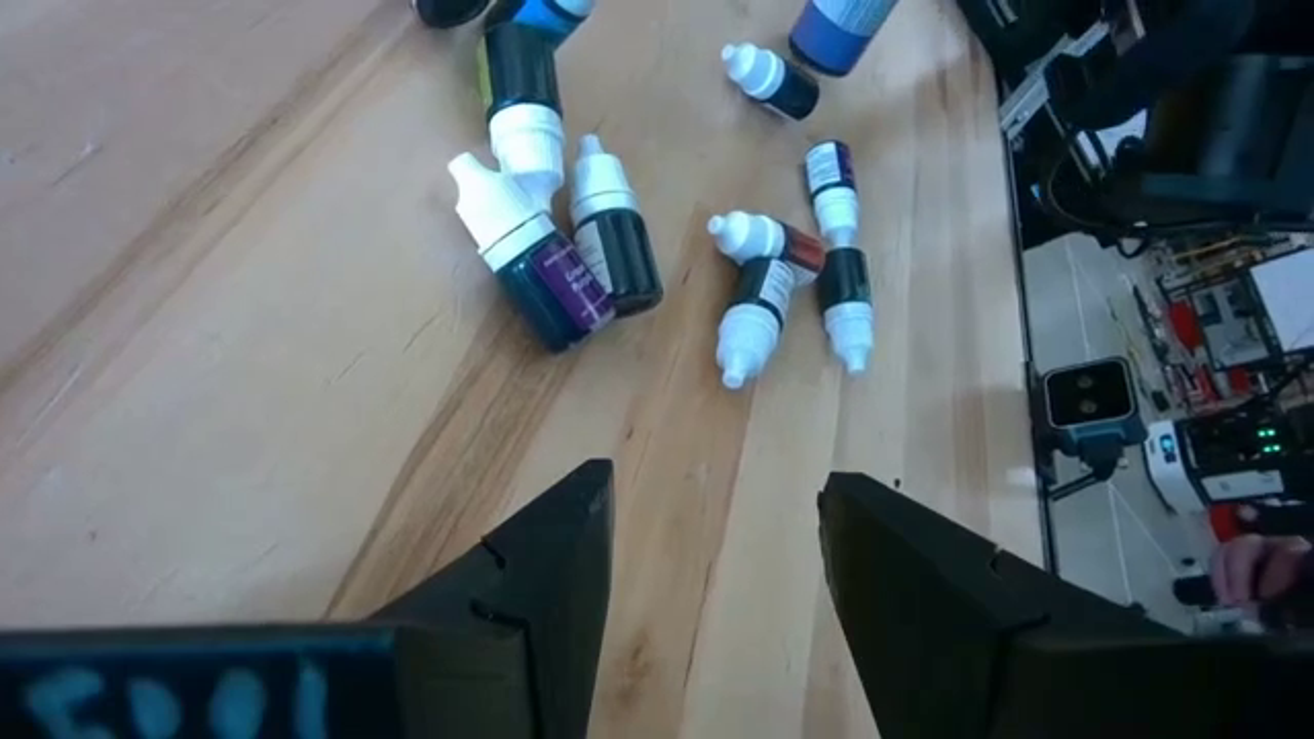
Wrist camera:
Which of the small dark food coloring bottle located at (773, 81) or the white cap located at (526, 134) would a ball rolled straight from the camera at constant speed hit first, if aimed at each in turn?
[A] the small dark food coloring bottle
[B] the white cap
B
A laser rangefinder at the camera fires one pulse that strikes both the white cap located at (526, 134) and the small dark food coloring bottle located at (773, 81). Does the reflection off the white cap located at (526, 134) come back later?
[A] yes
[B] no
B
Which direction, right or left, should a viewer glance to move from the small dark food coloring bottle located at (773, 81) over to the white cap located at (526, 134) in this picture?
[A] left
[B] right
A
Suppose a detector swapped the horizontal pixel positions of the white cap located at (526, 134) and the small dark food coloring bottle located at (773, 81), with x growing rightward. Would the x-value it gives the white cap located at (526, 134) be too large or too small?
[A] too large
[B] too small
A
